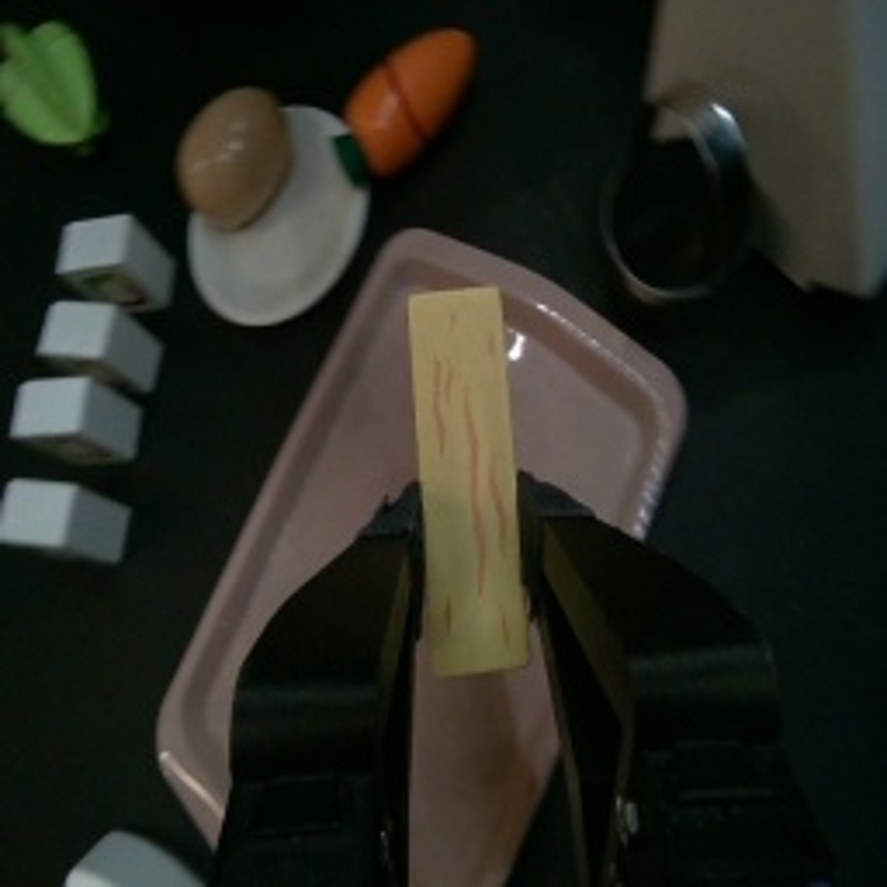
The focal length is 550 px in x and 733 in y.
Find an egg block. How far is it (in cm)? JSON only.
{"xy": [462, 452], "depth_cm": 12.9}
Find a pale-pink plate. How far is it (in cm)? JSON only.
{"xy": [597, 424], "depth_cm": 23.3}
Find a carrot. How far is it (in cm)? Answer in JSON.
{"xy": [414, 98], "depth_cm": 26.4}
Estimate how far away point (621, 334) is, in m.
0.229
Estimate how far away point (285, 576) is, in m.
0.244
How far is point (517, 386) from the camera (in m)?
0.245
